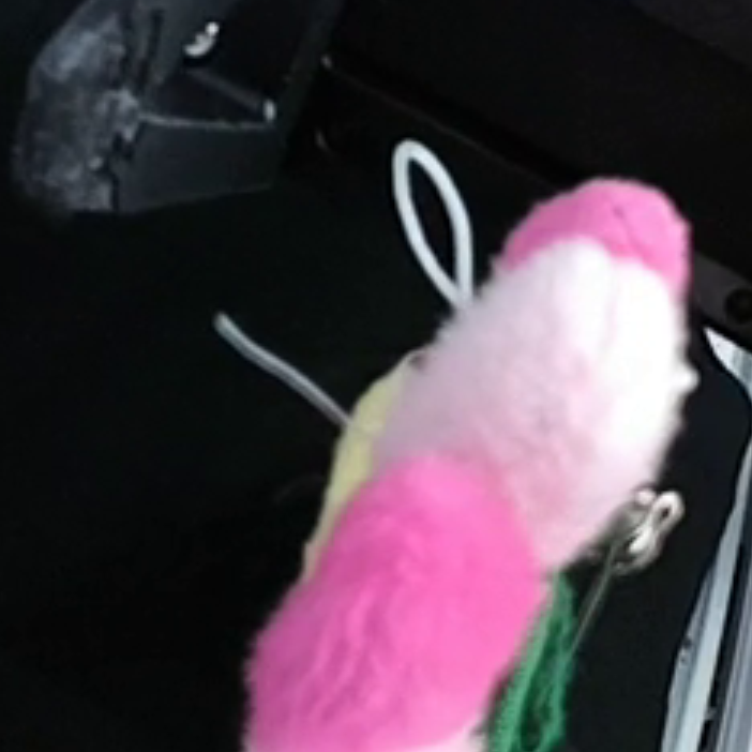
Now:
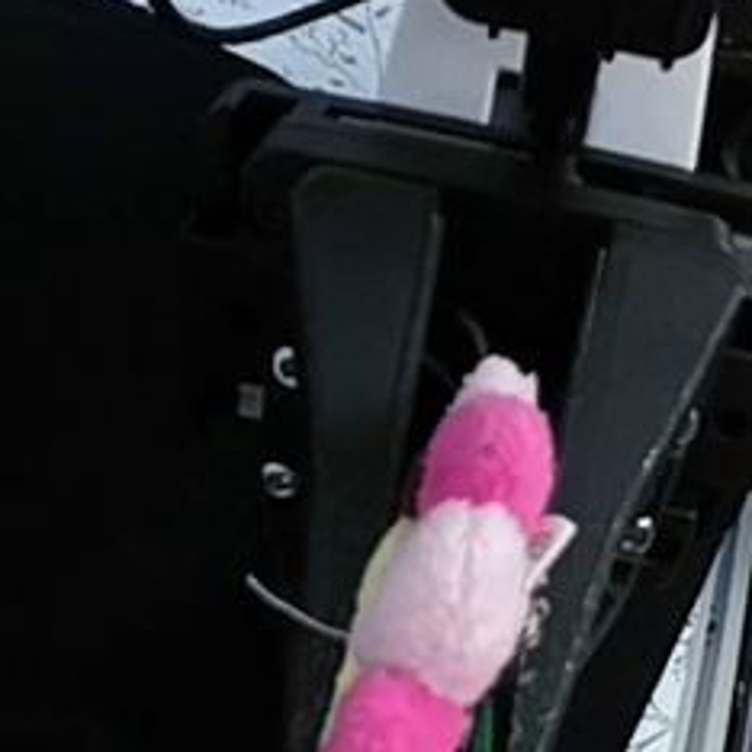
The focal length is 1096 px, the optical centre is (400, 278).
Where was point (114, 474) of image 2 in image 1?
[86, 427]
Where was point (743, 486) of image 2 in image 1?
moved
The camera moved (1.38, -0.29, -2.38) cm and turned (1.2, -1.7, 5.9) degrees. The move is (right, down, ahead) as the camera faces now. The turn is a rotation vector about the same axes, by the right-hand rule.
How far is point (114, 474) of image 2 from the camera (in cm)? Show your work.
Same point in image 1: (86, 427)
Lens distortion: too large to triangulate
Depth by eye ≈ 35.0 cm
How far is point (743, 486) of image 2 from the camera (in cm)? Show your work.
Same point in image 1: it moved, so can't triangulate
Depth by eye ≈ 17.7 cm
